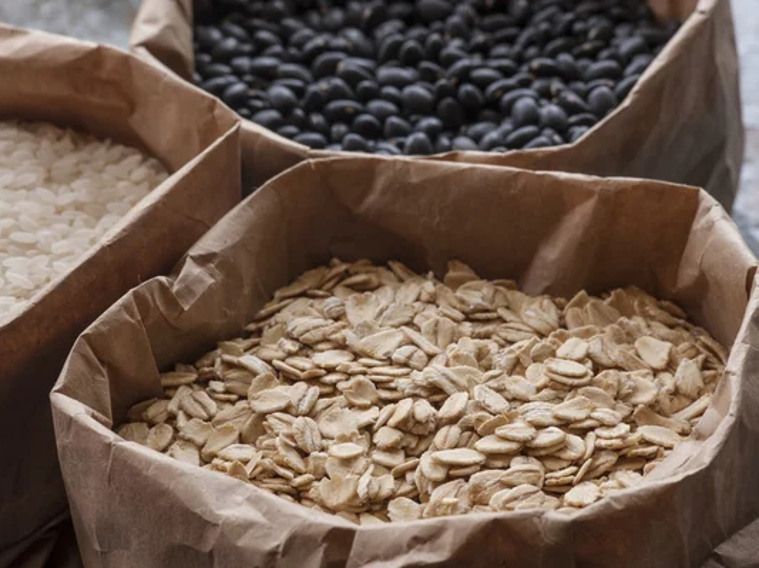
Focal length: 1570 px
the pile of rolled oats seen at <439, 393> real-world length = 12.5 cm
